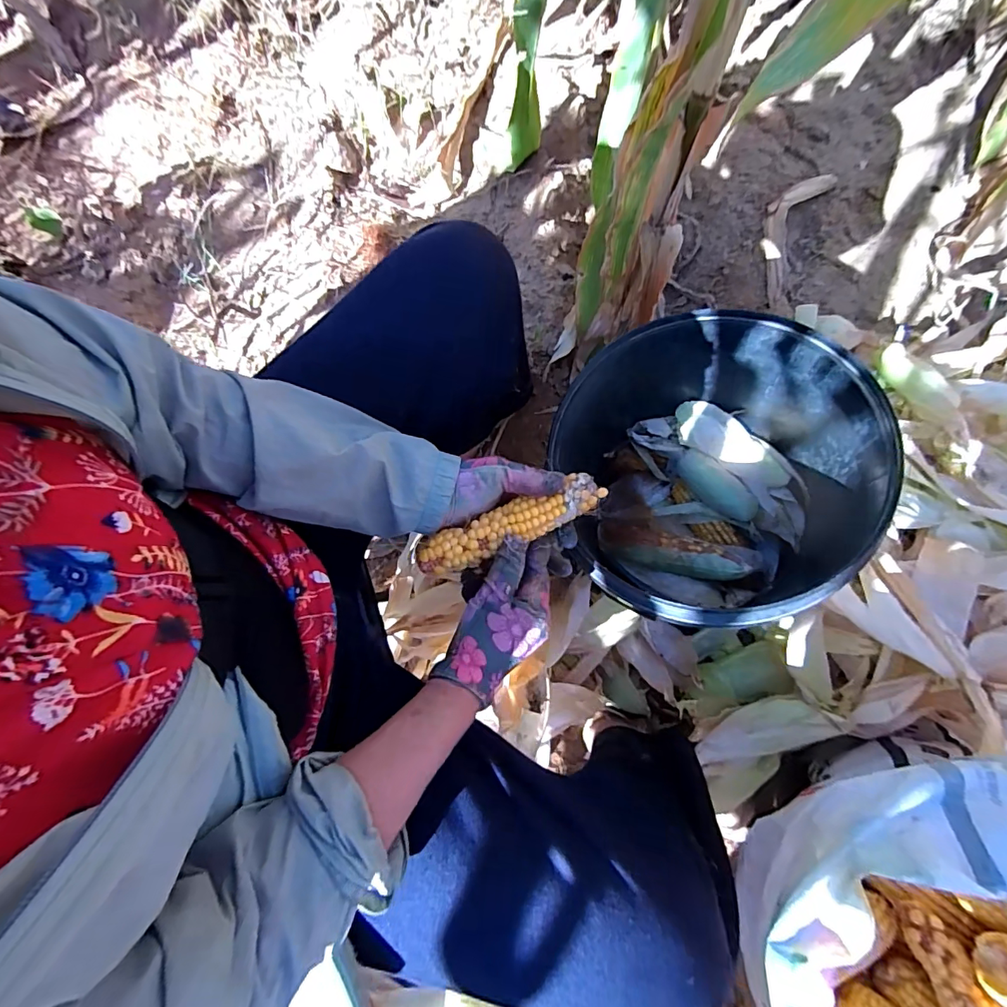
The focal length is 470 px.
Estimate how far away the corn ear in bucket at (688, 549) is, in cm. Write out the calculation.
Edge pixels: (597, 530), (762, 570)
Real size ≈ 23.1 cm
Size in pixels = √((762 − 597)² + (570 − 530)²) = 170 px
Depth = focal length × real size ÷ size in pixels = 470 × 23.1 ÷ 170 = 63.9 cm
